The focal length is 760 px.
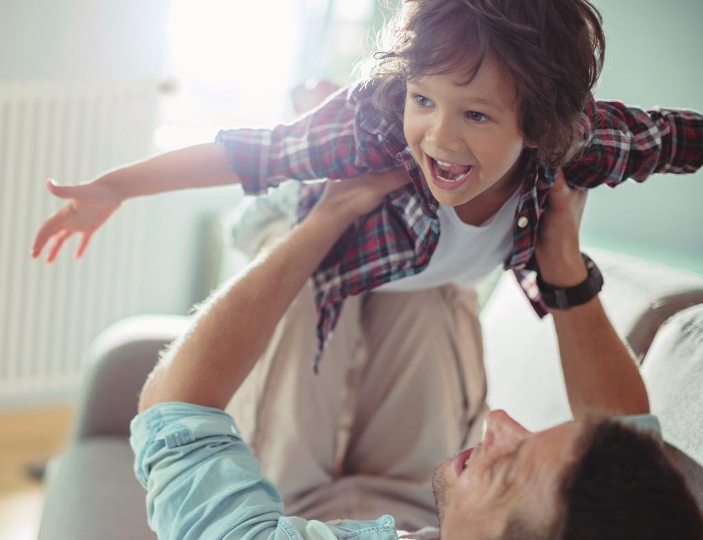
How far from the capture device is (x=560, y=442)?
0.76m

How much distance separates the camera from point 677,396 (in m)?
1.01

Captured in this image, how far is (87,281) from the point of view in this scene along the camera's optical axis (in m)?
2.40

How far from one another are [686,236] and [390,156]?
672 millimetres

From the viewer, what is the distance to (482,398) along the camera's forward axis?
4.50ft

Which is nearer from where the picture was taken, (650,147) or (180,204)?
(650,147)

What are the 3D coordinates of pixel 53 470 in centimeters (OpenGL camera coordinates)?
(-60, -40, -151)

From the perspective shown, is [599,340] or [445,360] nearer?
[599,340]

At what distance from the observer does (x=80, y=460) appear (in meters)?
1.38

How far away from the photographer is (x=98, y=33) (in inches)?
89.8

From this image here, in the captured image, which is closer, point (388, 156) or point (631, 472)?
point (631, 472)

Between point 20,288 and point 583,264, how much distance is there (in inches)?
70.5

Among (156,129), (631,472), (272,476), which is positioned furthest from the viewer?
(156,129)

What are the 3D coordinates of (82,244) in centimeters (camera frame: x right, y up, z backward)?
(-41, 4, -116)

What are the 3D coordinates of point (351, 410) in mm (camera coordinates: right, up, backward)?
(-1, -255, -1373)

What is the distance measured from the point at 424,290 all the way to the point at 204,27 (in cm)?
182

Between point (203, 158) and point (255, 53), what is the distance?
1.97m

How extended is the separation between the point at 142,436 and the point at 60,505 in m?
0.43

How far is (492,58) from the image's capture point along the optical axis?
2.72ft

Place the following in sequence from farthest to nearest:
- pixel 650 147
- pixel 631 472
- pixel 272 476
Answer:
pixel 272 476, pixel 650 147, pixel 631 472

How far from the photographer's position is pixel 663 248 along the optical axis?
1.45 metres

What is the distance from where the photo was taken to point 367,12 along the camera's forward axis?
2.58 metres

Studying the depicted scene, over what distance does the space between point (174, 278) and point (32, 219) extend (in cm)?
56
